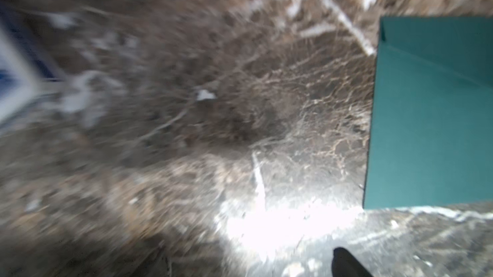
Operator: In this wrist-cam shot, is the dark green envelope @ (467, 130) right of the fingers?
Robot: yes
Operator: distance from camera to the dark green envelope @ (467, 130)?
Robot: 14.2 centimetres
